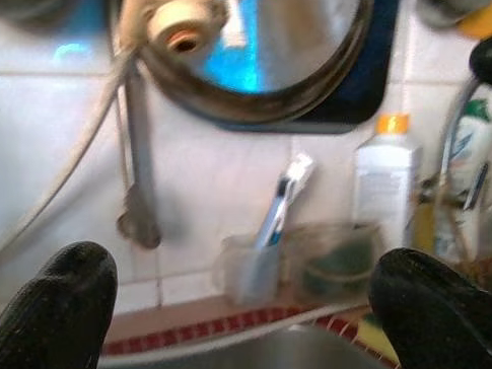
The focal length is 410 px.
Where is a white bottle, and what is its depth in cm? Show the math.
Position in the image: (389, 159)
Edges: (380, 228), (393, 115)
Apparent size = √((393 - 380)² + (228 - 115)²) = 114 px
Actual size ≈ 14.1 cm
Distance = focal length · actual size / apparent size = 410 · 14.1 / 114 = 50.7 cm
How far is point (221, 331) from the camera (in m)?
0.456
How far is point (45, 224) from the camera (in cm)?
43.4
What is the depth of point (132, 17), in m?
0.260
